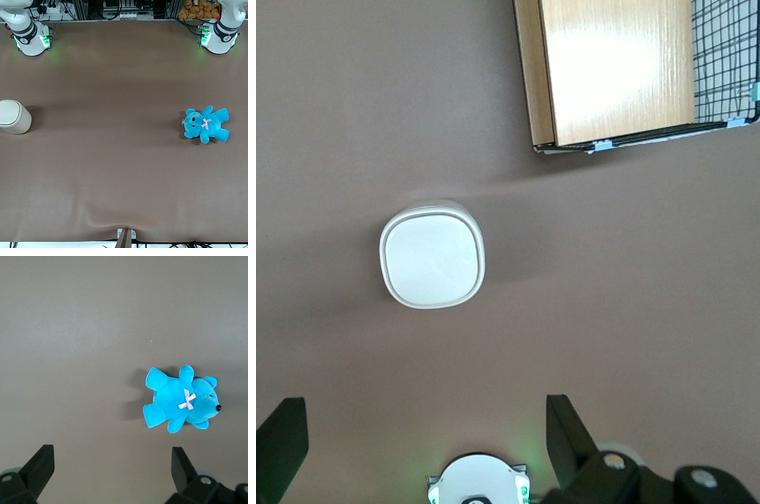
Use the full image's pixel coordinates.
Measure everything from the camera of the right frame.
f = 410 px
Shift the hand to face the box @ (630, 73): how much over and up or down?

right 20 cm and up 21 cm

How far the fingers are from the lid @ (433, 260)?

36 cm

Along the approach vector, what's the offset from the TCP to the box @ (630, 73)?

32 cm

